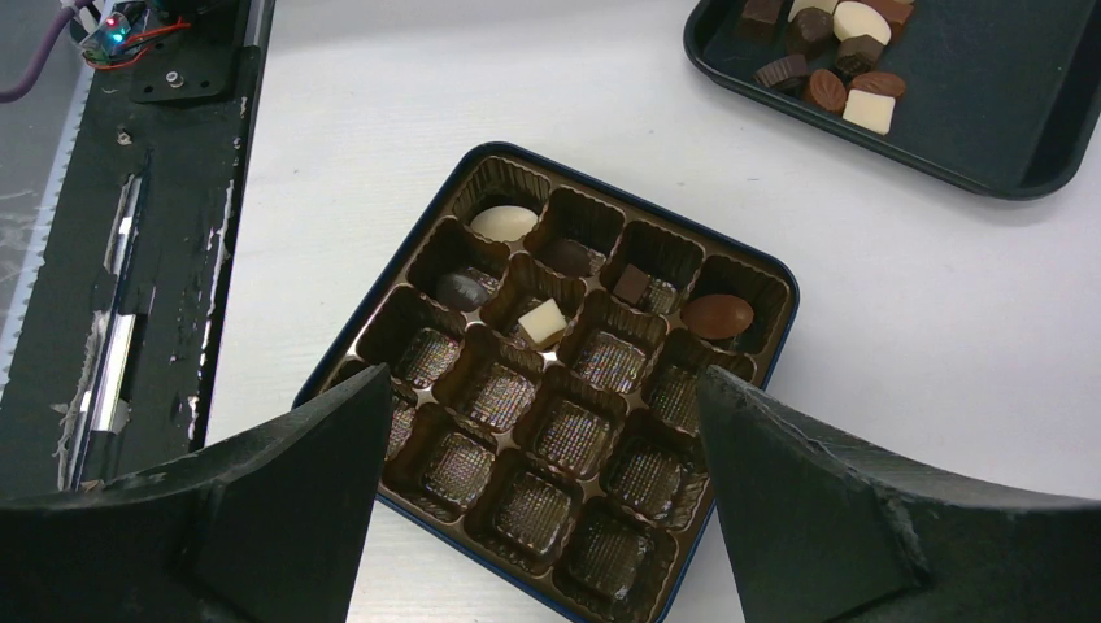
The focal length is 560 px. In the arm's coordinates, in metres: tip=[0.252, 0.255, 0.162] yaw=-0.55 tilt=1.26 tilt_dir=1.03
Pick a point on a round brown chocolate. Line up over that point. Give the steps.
Round brown chocolate: pixel (717, 317)
Where the gripper would land: (553, 453)
Gap right in the picture ≈ 0.086 m
Gap up in the picture ≈ 0.066 m
Picture right, in the arm's axes = (cos(yaw), sin(yaw)) = (cos(-0.55), sin(-0.55)) = (0.853, -0.523)
Picture up, in the arm's axes = (-sin(yaw), cos(yaw)) = (0.523, 0.853)
Move = gap right × picture right + gap up × picture up = 0.086 × (0.853, -0.523) + 0.066 × (0.523, 0.853) = (0.108, 0.011) m
New position = tip + move = (0.252, 0.255) + (0.108, 0.011) = (0.360, 0.266) m
Distance to move = √(0.108² + 0.011²) = 0.109 m
Already lined up (within 0.02 m)? 0.109 ≥ 0.02, so no
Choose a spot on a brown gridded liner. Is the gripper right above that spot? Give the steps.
Brown gridded liner: pixel (499, 399)
Where the gripper would land: (553, 453)
Gap right in the picture ≈ -0.028 m
Gap up in the picture ≈ 0.029 m
Picture right, in the arm's axes = (cos(yaw), sin(yaw)) = (cos(-0.55), sin(-0.55)) = (0.853, -0.523)
Picture up, in the arm's axes = (-sin(yaw), cos(yaw)) = (0.523, 0.853)
Move = gap right × picture right + gap up × picture up = -0.028 × (0.853, -0.523) + 0.029 × (0.523, 0.853) = (-0.009, 0.039) m
New position = tip + move = (0.252, 0.255) + (-0.009, 0.039) = (0.243, 0.294) m
Distance to move = √((-0.009)² + 0.039²) = 0.040 m
Lined up (within 0.02 m)? 0.040 ≥ 0.02, so no
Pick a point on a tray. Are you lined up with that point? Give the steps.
Tray: pixel (996, 64)
Where the gripper would land: (553, 453)
Gap right in the picture ≈ 0.294 m
Gap up in the picture ≈ 0.248 m
Picture right, in the arm's axes = (cos(yaw), sin(yaw)) = (cos(-0.55), sin(-0.55)) = (0.853, -0.523)
Picture up, in the arm's axes = (-sin(yaw), cos(yaw)) = (0.523, 0.853)
Move = gap right × picture right + gap up × picture up = 0.294 × (0.853, -0.523) + 0.248 × (0.523, 0.853) = (0.380, 0.058) m
New position = tip + move = (0.252, 0.255) + (0.380, 0.058) = (0.632, 0.313) m
Distance to move = √(0.380² + 0.058²) = 0.384 m
Lined up (within 0.02 m)? 0.384 ≥ 0.02, so no
